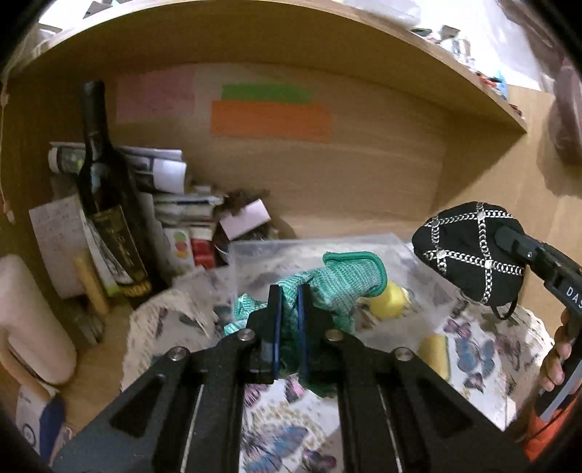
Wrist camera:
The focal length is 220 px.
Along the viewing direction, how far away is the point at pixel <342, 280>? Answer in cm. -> 13.3
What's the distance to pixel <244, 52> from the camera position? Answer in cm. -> 21.9
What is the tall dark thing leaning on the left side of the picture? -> a dark wine bottle
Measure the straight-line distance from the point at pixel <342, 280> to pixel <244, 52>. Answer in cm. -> 30.0
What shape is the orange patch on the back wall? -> It is a wide, flat rectangle.
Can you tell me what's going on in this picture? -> A black robot gripper holds a green striped cloth by a clear plastic bin on a flowery tablecloth, while another black arm on the right holds up a black cloth item with white checked lines, with a bottle and stacked papers on the left.
